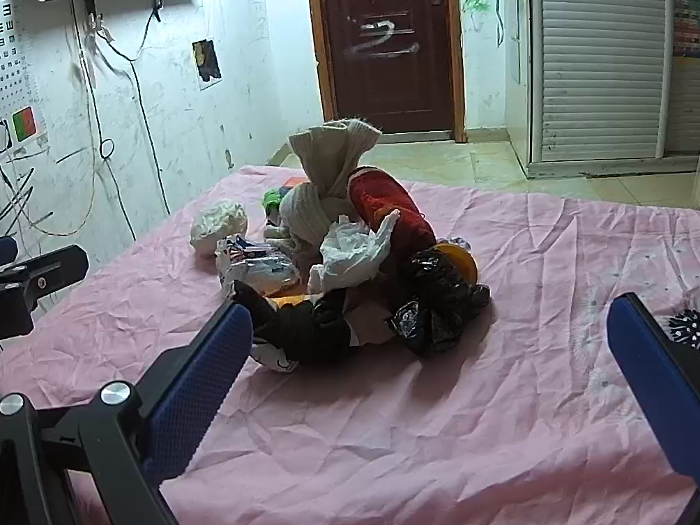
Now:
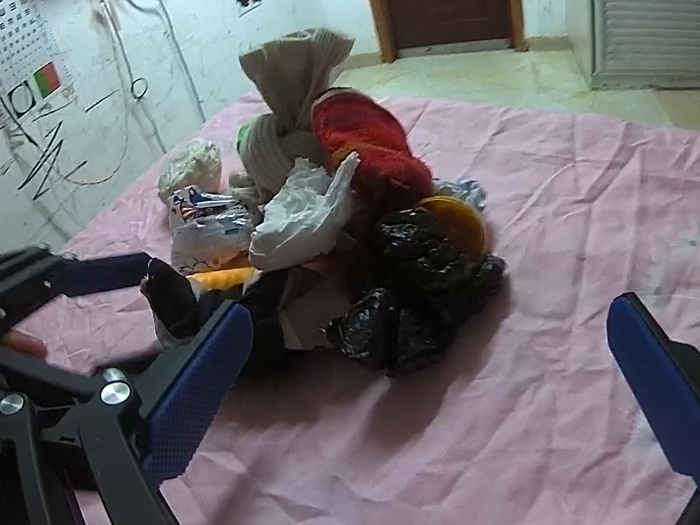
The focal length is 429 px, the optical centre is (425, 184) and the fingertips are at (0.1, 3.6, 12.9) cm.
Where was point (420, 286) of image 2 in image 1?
[440, 297]
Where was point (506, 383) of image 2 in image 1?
[500, 360]
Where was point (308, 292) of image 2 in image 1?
[358, 306]
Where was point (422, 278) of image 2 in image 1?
[443, 291]
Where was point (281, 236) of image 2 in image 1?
[349, 262]
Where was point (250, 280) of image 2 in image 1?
[314, 298]
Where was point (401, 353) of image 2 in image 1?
[434, 338]
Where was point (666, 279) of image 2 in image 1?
[599, 296]
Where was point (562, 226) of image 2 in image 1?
[524, 268]
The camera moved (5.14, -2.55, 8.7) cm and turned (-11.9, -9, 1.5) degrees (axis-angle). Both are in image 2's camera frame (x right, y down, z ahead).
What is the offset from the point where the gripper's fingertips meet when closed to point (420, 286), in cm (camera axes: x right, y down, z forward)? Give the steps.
Match in image 1: (440, 297)
Lens distortion: small
With the camera's turn undone = (440, 297) rotated by (11.9, 9, -1.5) degrees = (509, 205)
Disparity in x = 509 − 420 = 89 px
Pixels from centre = 509 − 425 = 84 px
Depth = (focal length × move right − pixels from centre × move ahead) ÷ disparity = (429 × 5.14 − 84 × 8.7) ÷ 89 = (2205.06 − 730.8) ÷ 89 = 1474.26 ÷ 89 = 16.6 cm
Right of the camera = (x − centre x) × depth ÷ focal length = (420 − 425) × 16.6 ÷ 429 = -0.2 cm
Down from the camera = (y − centre y) × depth ÷ focal length = (286 − 184) × 16.6 ÷ 429 = 3.9 cm
From the fingertips = (right, down, depth) − fingertips = (-0.2, 3.9, 16.6) − (0.1, 3.6, 12.9) = (-0.3, 0.3, 3.7) cm
Would closing now pinch that exact spot? no
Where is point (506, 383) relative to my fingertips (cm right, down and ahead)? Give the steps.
Match in image 1: (500, 360)
Lens distortion: large, but it has little effect on this depth
With the camera's turn undone = (500, 360) rotated by (11.9, 9, -1.5) degrees = (569, 265)
Disparity in y = 265 − 383 = -118 px
Pixels from centre = 265 − 184 = 81 px
Depth = (focal length × move down − pixels from centre × move ahead) ÷ disparity = (429 × (-2.55) − 81 × 8.7) ÷ (-118) = (-1093.95 − 704.7) ÷ (-118) = -1798.65 ÷ (-118) = 15.2 cm
Right of the camera ≈ 3.2 cm
Down from the camera ≈ 7.7 cm
From the fingertips = (right, down, depth) − fingertips = (3.2, 7.7, 15.2) − (0.1, 3.6, 12.9) = (3.1, 4.1, 2.3) cm
Would closing now pinch that exact spot? no
